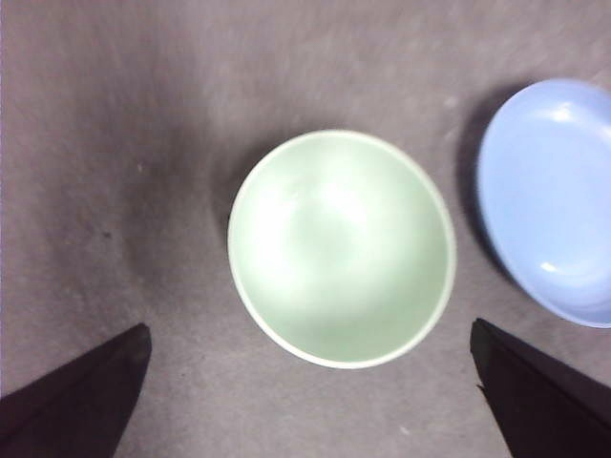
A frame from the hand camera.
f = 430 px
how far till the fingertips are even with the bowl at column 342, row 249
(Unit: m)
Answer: Something like 0.17 metres.
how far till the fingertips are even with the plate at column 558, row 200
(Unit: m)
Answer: Something like 0.23 metres.
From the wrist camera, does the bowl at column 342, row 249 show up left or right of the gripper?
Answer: It's right for the bowl at column 342, row 249.
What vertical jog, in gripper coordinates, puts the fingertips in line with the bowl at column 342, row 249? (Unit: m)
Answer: The gripper's vertical error to the bowl at column 342, row 249, expressed in its own frame, is 0.05 metres down.
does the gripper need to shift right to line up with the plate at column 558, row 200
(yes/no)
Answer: Yes
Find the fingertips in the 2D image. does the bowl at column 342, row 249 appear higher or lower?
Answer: The bowl at column 342, row 249 is higher in the 2D image.
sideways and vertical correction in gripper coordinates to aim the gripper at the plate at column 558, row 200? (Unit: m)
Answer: The gripper should go 0.20 metres right and 0.03 metres down.
